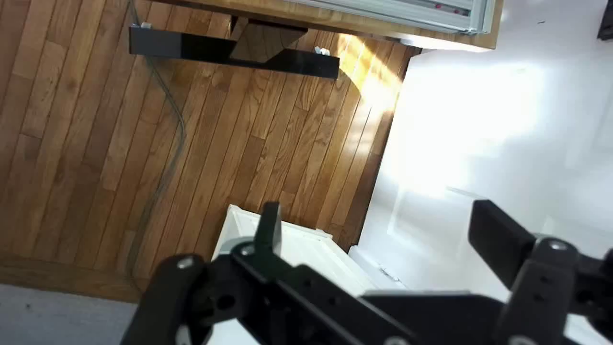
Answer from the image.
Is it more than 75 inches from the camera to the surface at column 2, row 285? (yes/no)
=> no
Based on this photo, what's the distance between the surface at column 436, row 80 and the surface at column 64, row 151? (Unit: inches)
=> 49.5
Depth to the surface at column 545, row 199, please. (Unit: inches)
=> 30.5
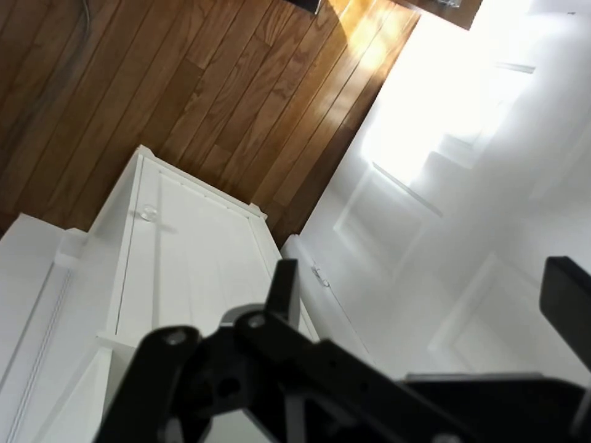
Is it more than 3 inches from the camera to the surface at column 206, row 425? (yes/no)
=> yes
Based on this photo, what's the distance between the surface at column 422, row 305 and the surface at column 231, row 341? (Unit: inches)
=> 34.0
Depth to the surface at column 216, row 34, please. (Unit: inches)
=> 48.5
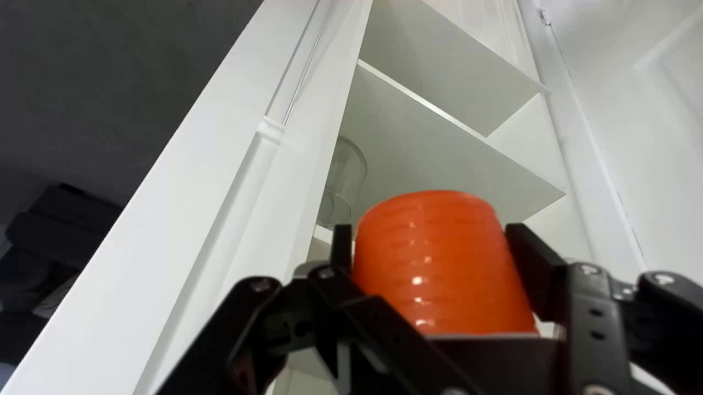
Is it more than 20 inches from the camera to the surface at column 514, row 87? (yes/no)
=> yes
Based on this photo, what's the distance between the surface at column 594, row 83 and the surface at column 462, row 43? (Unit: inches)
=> 16.5
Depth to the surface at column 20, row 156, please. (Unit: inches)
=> 97.5
